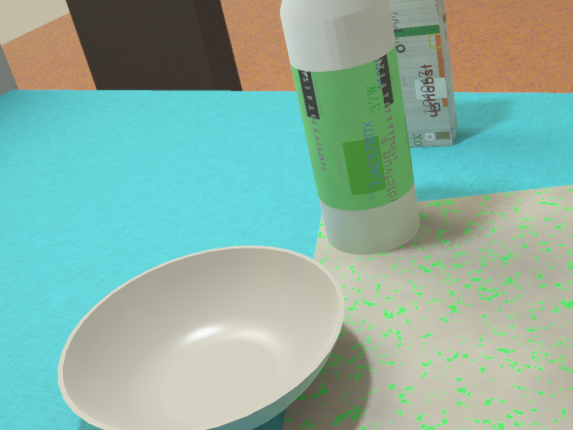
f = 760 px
measured depth of the bowl located at x=203, y=346 (centimeters) = 52.3
point x=409, y=220 z-depth (centimeters) = 58.5
point x=215, y=308 camera range (centimeters) = 53.9
